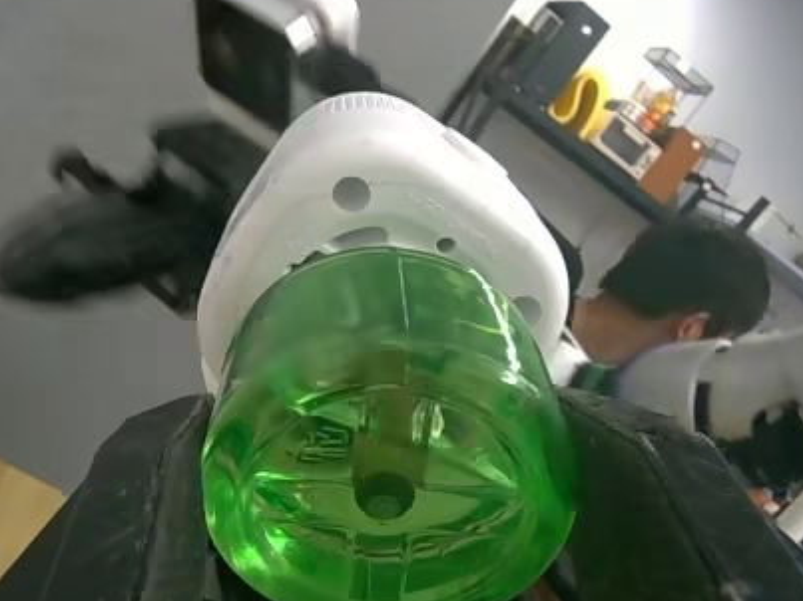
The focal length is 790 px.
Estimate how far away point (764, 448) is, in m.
0.314
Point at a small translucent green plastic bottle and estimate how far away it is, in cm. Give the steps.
Pixel: (389, 466)
Edge pixels: (208, 438), (566, 438)
Size in the image = 566 - 208 = 358 px
Real size ~ 4.1 cm
Depth = focal length * real size / size in the image = 790 * 4.1 / 358 = 9.0 cm
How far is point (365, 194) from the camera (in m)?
0.122
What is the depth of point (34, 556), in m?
0.068
